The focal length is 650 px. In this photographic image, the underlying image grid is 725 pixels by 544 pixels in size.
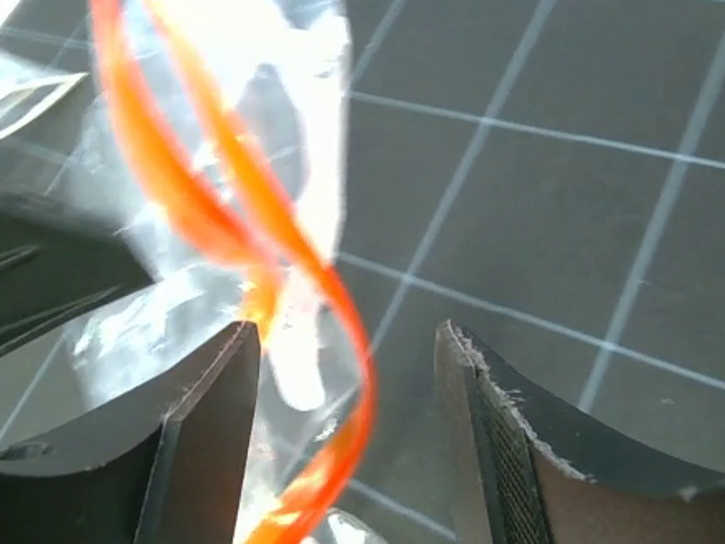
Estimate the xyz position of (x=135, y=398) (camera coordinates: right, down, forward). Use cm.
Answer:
(-3.3, 1.9, 9.5)

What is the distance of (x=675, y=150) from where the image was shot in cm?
33.2

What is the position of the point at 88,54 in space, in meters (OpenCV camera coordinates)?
(-0.240, -0.191, 0.563)

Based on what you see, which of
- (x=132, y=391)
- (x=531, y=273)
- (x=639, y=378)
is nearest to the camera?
(x=132, y=391)

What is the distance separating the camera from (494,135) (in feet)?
1.231

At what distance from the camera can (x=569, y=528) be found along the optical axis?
0.064 metres

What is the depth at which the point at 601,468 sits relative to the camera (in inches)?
2.83

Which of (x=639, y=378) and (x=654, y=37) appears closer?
(x=639, y=378)

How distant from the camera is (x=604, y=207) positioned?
333 mm

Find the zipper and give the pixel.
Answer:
(351, 311)

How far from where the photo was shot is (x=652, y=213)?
1.056ft

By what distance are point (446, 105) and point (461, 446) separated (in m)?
0.309

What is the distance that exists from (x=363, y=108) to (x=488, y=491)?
1.151ft

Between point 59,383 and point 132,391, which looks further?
point 59,383

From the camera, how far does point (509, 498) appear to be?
0.087 metres

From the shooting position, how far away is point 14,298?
0.606 ft

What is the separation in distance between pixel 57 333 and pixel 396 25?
0.310 meters

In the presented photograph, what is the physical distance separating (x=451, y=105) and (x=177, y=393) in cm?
33.2
